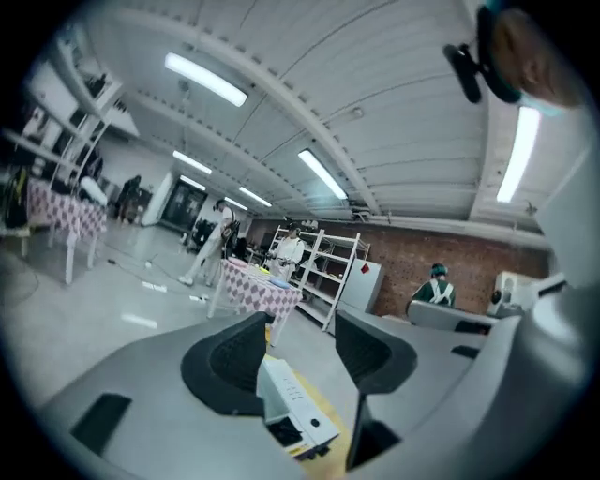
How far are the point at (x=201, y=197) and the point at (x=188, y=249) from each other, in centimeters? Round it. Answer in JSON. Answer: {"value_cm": 227}
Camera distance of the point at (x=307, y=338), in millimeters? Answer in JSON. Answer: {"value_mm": 1888}
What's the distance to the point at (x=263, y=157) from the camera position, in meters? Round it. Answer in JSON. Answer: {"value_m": 2.77}
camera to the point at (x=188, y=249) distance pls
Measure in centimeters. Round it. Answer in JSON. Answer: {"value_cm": 382}
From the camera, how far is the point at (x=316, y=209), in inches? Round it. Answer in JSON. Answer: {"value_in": 144}
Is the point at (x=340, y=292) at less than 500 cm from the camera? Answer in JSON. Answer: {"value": true}
